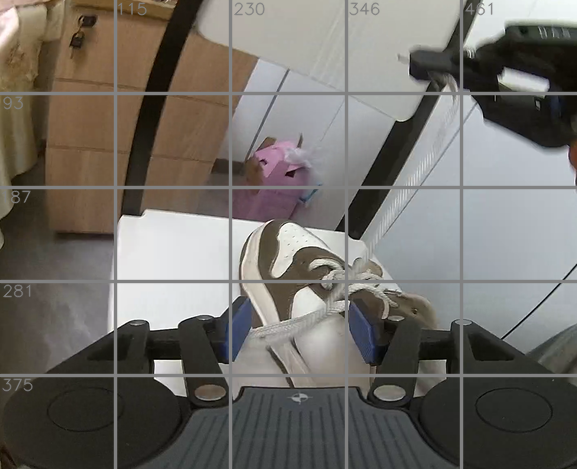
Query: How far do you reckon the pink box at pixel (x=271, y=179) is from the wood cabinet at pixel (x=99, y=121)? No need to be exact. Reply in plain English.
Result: Around 488 mm.
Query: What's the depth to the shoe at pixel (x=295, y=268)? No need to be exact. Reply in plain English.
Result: About 231 mm from the camera.
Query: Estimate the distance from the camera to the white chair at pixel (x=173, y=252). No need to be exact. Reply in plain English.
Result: 276 mm, roughly.
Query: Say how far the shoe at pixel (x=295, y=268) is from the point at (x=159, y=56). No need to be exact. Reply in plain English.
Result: I get 212 mm.
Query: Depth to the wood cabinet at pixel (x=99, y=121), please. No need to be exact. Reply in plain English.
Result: Approximately 491 mm.
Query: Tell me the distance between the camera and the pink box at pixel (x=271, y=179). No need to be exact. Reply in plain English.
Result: The depth is 846 mm.
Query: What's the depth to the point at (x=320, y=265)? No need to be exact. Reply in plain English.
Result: 222 mm or so.
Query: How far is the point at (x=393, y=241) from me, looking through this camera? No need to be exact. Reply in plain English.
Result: I'd estimate 675 mm.
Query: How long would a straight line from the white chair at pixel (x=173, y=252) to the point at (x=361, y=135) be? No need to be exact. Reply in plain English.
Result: That's roughly 632 mm.
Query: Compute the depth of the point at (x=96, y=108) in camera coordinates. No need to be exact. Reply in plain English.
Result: I'd say 470 mm.
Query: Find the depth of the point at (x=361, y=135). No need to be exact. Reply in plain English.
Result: Roughly 757 mm.
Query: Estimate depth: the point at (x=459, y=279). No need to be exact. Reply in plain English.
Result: The camera is 535 mm from the point at (x=459, y=279).
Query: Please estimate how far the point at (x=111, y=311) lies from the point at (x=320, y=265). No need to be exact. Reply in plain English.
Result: About 164 mm, straight-line.
